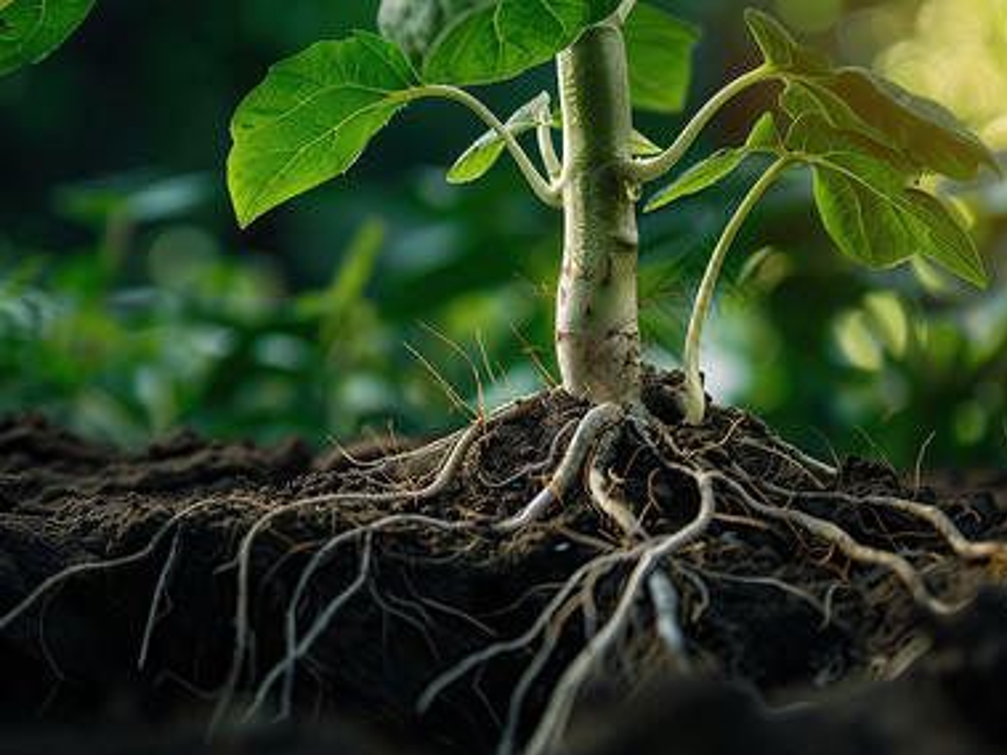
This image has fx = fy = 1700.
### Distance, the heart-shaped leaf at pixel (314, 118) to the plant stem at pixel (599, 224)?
3.3 inches

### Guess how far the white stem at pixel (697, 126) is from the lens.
18.8 inches

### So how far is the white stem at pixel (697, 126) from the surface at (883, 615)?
6.1 inches

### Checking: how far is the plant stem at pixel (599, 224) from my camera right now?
19.0 inches

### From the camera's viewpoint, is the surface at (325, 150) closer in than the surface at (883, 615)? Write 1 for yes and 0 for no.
0

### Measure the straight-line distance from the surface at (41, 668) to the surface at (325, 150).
6.4 inches

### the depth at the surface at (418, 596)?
16.6 inches

